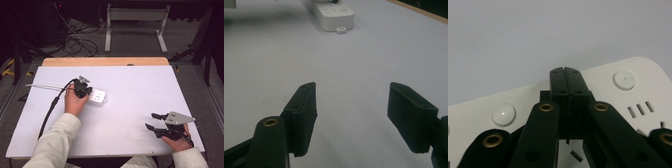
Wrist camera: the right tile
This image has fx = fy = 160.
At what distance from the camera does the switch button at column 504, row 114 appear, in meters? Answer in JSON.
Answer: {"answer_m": 0.102}
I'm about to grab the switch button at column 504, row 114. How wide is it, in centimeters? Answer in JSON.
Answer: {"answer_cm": 1.5}
